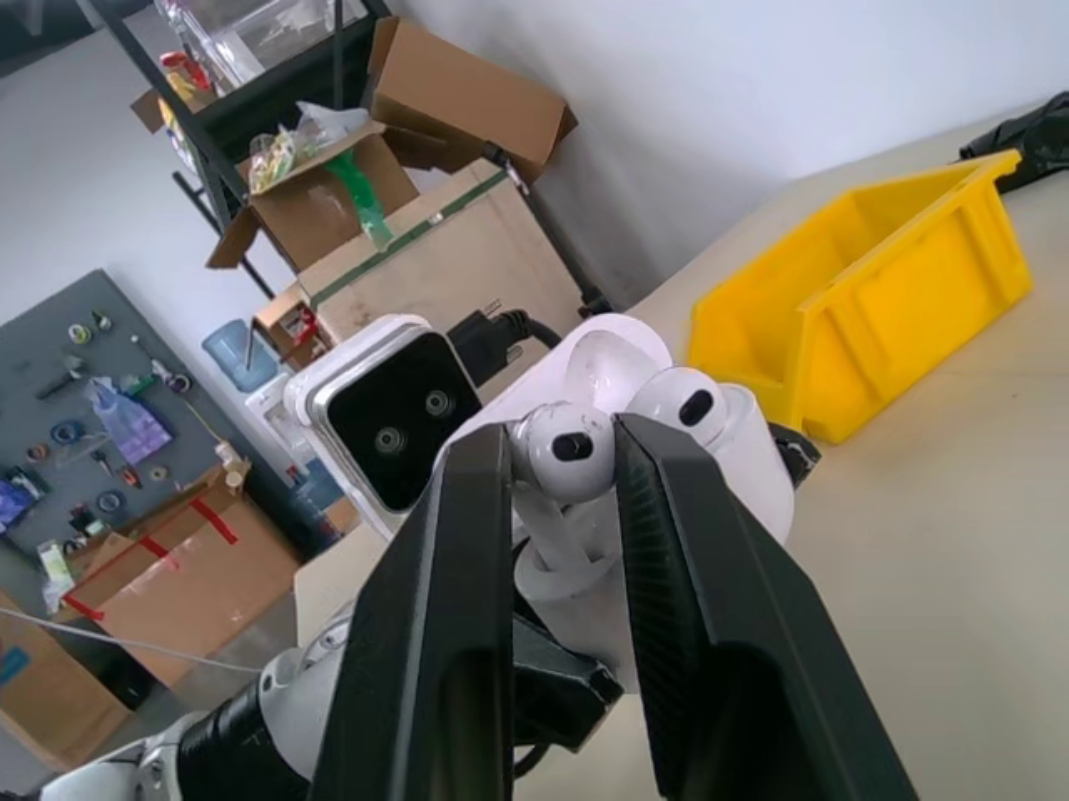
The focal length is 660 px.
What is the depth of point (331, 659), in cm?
25.3
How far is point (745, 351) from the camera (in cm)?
45.4
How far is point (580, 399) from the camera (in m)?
0.122
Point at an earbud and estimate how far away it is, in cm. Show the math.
Position in the image: (680, 399)
Endpoints: (647, 384), (727, 421)
Size in the image = √((727 − 647)² + (421 − 384)²) = 88 px
Actual size ≈ 1.5 cm
Depth = focal length × actual size / size in the image = 660 × 1.5 / 88 = 11.2 cm
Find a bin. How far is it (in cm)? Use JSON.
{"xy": [889, 279], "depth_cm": 34.5}
